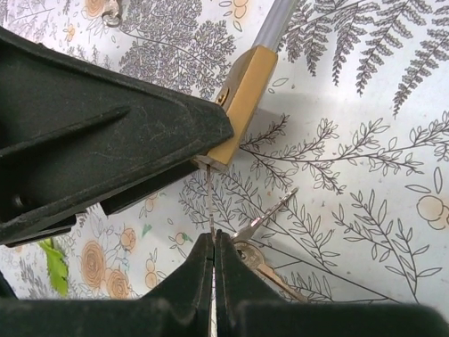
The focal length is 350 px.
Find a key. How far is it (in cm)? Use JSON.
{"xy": [252, 257], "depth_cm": 18.0}
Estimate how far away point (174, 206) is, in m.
0.227
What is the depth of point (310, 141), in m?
0.165
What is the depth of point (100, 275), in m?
0.286
